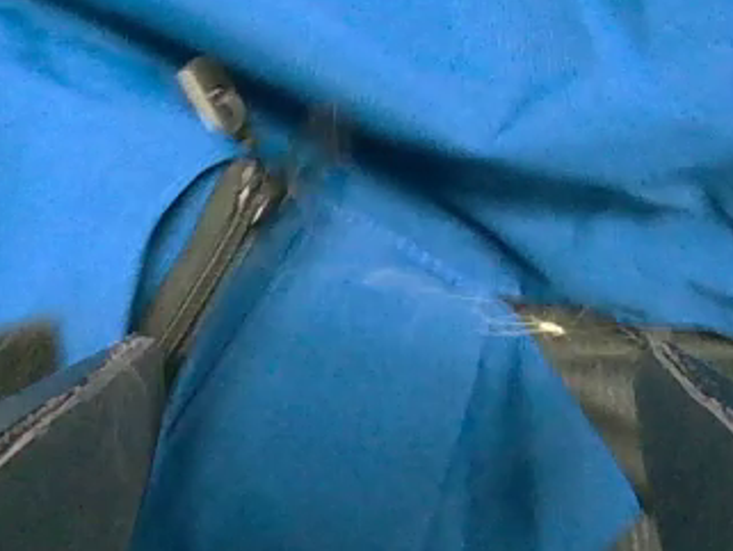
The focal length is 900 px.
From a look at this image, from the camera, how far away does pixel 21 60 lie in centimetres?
19.0

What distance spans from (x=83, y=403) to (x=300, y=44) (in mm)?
82

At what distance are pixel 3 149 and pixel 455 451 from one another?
10.7cm

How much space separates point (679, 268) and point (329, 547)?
8.8 centimetres

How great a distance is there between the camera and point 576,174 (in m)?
0.164

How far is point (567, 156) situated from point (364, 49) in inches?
1.69

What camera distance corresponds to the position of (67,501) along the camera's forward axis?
11.6cm

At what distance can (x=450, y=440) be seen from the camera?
16.6 centimetres

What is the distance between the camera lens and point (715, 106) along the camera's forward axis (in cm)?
15.1

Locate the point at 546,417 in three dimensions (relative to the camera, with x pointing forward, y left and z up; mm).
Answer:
(177, -36, -28)

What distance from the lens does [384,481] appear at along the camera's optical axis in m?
0.164

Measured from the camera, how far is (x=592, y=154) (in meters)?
0.159

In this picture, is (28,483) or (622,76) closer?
(28,483)

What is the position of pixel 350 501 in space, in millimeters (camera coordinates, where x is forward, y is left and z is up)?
(163, 3, -41)

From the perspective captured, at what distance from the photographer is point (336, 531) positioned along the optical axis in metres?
0.163

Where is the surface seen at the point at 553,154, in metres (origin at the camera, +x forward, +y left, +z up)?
(0.160, -0.034, 0.022)

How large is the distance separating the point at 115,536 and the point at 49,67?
0.105 m

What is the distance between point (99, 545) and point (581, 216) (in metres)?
0.107

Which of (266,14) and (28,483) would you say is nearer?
(28,483)

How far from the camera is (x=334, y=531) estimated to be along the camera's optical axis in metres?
0.163
